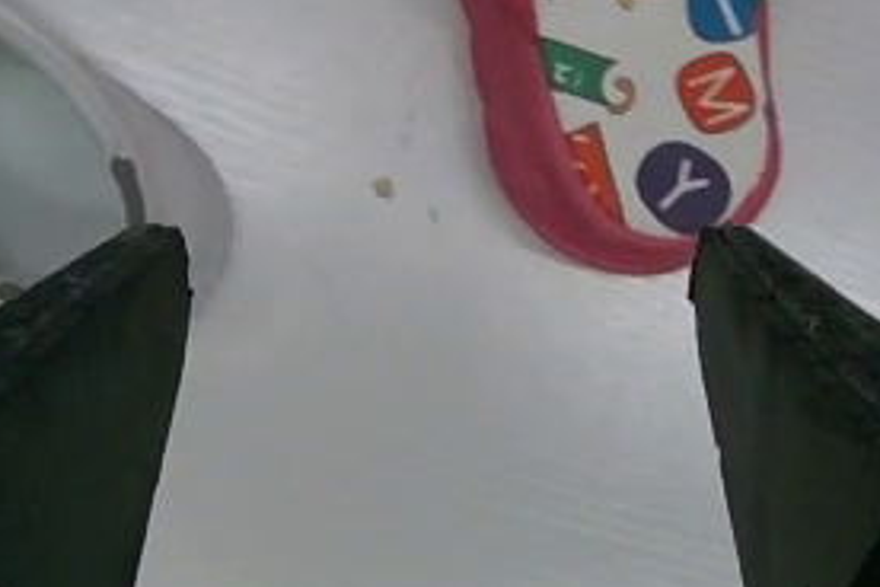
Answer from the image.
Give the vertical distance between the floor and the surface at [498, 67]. 0.9 in
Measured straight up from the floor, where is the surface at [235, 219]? 0.0 in
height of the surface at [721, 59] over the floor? 1.4 in
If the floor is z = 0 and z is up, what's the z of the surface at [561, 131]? 1.4 in
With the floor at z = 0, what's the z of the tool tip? 8.5 in
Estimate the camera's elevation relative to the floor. 14.4 in
